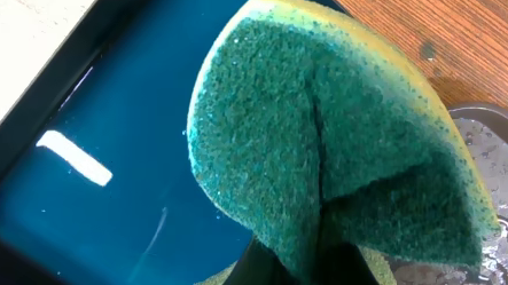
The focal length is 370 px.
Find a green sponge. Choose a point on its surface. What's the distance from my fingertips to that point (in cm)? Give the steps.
Where the fingertips would meet: pixel (301, 225), depth ≈ 9.5 cm
Green sponge: pixel (333, 163), depth ≈ 7.6 cm
Forward = object depth - fingertip depth = 7.6 - 9.5 = -1.9 cm
Right of the fingertips ≈ 0.7 cm
Down from the fingertips ≈ -2.0 cm
Total distance = √(forward² + right² + down²) = √((-1.9)² + 0.7² + (-2.0)²) = 2.8 cm
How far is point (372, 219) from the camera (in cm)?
7.7
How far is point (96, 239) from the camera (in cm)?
25.4
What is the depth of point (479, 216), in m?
0.076
